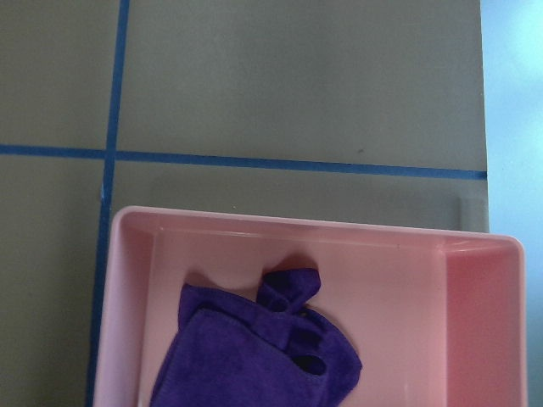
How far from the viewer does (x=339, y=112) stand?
424 mm

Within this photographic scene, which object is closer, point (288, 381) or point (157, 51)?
point (288, 381)

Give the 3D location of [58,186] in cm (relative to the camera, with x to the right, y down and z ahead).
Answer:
(-21.3, -1.5, 38.9)

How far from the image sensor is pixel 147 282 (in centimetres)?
37.8

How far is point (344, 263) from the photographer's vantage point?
0.402 m

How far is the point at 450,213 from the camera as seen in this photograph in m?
0.421

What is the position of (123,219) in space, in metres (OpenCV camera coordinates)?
(-0.112, 0.013, 0.295)

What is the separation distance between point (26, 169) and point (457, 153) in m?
0.449

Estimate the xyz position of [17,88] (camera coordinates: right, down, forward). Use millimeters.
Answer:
(-259, -115, 396)

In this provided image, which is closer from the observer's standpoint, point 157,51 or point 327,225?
point 327,225

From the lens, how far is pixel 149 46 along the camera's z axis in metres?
0.414

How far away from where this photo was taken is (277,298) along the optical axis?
36.5 centimetres

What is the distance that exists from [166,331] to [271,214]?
154mm

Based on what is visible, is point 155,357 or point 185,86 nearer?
point 155,357

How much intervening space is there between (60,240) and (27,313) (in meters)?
0.074

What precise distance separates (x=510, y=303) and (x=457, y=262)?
0.074 metres

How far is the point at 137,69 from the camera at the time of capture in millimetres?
409

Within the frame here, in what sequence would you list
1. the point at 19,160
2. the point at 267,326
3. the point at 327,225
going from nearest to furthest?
the point at 327,225 < the point at 267,326 < the point at 19,160

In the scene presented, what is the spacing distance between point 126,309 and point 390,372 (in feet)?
0.856

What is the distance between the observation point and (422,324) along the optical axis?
40.1cm

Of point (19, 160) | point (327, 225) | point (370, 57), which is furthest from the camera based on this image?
point (370, 57)

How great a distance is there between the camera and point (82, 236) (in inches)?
15.17

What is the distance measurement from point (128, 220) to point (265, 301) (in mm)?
150
